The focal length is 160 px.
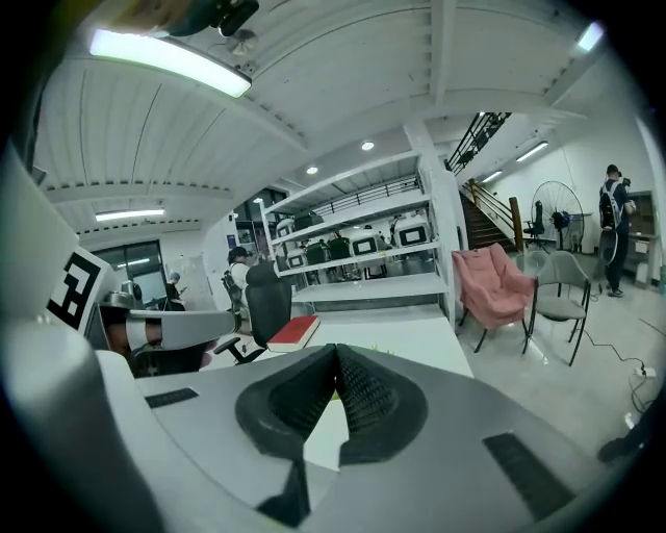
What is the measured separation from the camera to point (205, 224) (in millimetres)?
3678

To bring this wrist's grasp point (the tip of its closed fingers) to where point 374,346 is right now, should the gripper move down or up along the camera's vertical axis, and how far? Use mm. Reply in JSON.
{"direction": "down", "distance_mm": 253}

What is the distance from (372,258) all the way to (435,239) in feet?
2.140

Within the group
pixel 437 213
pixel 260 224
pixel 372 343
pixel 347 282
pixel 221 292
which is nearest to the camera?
pixel 372 343

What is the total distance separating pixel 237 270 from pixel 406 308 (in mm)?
2312

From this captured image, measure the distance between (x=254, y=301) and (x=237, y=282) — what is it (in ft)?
2.692

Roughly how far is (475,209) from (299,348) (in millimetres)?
6128

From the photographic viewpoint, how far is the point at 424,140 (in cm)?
144.8

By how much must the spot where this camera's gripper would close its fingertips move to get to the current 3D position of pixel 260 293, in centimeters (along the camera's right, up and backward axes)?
(-60.5, -16.2, -109.4)

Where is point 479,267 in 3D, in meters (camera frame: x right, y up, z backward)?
(1.556, -0.003, -1.348)

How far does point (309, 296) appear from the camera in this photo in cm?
205.2

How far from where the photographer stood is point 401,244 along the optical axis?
1.384 m

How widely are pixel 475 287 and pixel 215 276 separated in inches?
208.75

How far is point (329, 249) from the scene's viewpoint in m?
1.900

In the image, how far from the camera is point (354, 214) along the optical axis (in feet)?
4.818

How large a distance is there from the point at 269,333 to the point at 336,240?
123.0cm

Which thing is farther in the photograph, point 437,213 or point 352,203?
point 352,203

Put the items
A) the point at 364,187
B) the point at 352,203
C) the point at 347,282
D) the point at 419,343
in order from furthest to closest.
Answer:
the point at 352,203 > the point at 347,282 > the point at 364,187 > the point at 419,343

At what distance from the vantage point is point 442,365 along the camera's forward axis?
1.191ft

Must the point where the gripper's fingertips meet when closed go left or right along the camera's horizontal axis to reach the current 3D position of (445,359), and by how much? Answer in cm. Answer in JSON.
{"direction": "right", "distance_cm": 34.6}

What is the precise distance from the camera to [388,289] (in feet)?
5.341

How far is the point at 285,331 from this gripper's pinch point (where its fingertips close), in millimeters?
726

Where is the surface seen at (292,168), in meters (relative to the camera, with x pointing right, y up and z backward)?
(-0.721, 1.669, -2.347)

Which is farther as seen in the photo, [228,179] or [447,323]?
[228,179]

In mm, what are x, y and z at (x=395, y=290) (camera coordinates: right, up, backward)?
(630, -253, -1565)

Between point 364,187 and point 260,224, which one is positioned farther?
point 260,224

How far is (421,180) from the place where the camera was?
1.622 m
